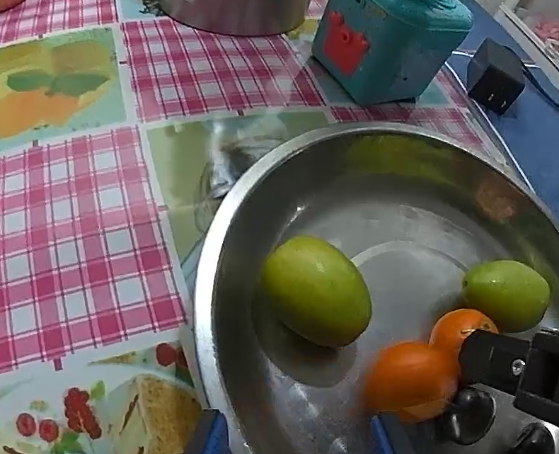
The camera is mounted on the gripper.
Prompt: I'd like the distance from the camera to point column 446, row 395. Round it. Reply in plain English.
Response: Seen from the camera, point column 446, row 395 lies at a depth of 6 inches.

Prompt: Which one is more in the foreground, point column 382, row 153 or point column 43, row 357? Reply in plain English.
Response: Between point column 43, row 357 and point column 382, row 153, the nearer to the camera turns out to be point column 43, row 357.

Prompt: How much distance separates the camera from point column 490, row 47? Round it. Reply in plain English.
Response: The estimated depth of point column 490, row 47 from the camera is 13 inches.

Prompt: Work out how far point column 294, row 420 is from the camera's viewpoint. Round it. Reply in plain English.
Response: Point column 294, row 420 lies at roughly 7 inches from the camera.

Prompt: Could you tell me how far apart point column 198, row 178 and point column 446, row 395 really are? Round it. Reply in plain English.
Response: The estimated distance from point column 446, row 395 to point column 198, row 178 is 6 inches.

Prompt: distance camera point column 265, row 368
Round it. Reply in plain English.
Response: The image puts point column 265, row 368 at a depth of 7 inches.

